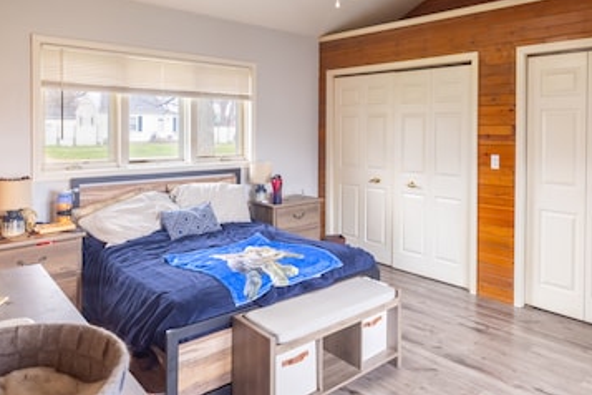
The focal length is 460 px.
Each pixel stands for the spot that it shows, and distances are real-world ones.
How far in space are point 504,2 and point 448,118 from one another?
3.55 ft

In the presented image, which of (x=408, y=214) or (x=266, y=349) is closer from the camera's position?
(x=266, y=349)

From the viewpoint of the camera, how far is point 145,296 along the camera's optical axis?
2683 millimetres

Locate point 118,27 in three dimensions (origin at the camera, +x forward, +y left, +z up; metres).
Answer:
(3.91, 1.42, 1.41)

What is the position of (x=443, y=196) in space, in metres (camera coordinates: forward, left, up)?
(4.09, -1.35, 0.01)

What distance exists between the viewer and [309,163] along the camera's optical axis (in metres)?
5.29

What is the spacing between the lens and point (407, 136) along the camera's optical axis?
433 centimetres

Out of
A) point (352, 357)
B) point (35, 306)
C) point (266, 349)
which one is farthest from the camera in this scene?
point (352, 357)

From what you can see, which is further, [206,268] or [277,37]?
[277,37]

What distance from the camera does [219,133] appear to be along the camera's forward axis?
4.67 meters

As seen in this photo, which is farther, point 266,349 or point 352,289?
point 352,289

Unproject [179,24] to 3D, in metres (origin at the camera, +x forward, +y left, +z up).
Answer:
(4.18, 1.01, 1.56)

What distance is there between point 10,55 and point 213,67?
1.53 m

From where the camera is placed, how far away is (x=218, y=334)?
8.45 ft

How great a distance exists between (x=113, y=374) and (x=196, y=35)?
153 inches

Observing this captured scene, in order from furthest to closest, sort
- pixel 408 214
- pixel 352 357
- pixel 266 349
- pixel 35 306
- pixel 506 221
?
pixel 408 214
pixel 506 221
pixel 352 357
pixel 266 349
pixel 35 306

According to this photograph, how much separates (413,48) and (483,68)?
2.56 feet

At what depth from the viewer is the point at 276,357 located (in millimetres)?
2315

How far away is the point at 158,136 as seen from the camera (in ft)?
14.3

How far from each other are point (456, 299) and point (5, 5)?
13.2 ft

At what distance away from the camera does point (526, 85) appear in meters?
3.36

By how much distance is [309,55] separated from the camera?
16.6 feet

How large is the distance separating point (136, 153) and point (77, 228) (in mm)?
847
